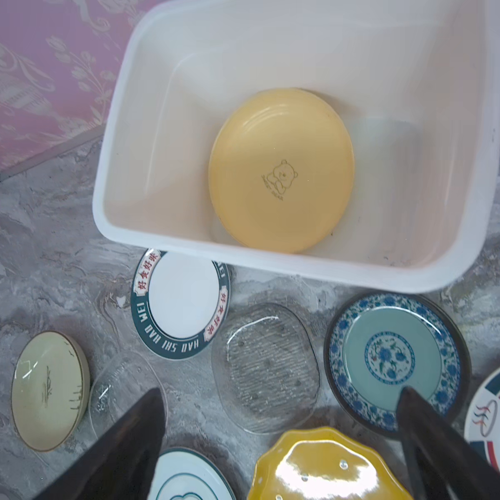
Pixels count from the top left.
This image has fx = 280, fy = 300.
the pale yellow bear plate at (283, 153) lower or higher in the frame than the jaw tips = higher
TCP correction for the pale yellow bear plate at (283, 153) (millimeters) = right: 6 / up: 22
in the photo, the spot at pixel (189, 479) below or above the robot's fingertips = below
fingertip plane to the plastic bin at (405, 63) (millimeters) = 264
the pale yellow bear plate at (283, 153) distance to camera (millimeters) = 379
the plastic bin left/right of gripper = right
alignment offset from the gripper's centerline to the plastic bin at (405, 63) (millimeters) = right: 126 / up: 115
